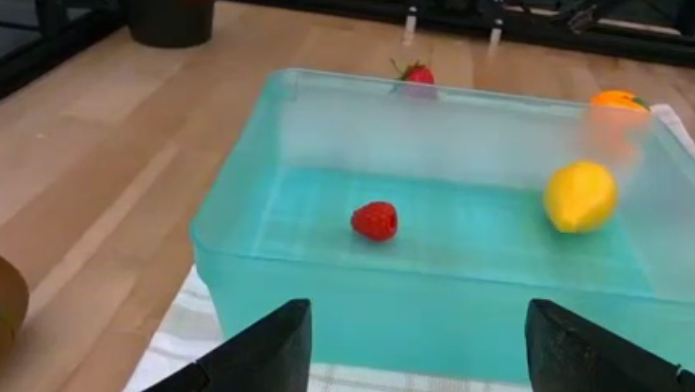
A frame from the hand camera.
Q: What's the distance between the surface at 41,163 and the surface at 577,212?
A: 35.1 cm
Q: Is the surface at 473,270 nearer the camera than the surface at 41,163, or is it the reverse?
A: The surface at 473,270
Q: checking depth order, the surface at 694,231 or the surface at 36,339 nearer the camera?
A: The surface at 36,339
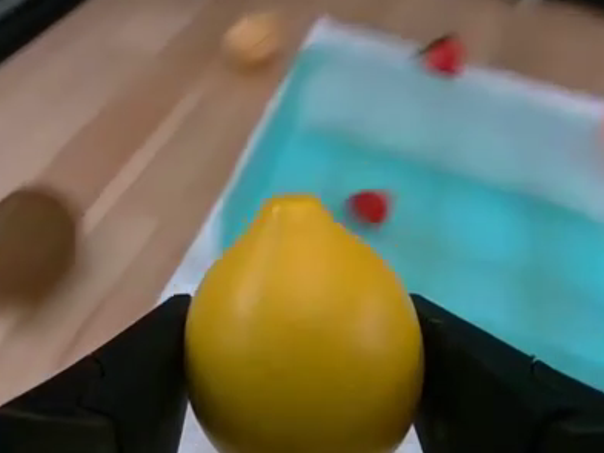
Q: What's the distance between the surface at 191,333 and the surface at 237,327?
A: 1.3 cm
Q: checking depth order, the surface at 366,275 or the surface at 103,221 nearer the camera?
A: The surface at 366,275
